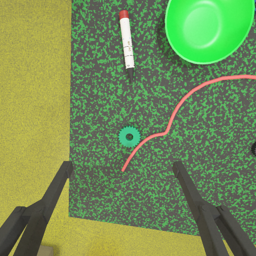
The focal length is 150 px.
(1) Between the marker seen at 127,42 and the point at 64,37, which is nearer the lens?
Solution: marker seen at 127,42
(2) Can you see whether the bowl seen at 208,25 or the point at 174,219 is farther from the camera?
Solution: point at 174,219
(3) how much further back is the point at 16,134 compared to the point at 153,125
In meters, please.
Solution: 0.770
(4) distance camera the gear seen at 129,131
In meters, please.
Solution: 0.320
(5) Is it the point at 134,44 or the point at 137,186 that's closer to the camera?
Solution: point at 134,44
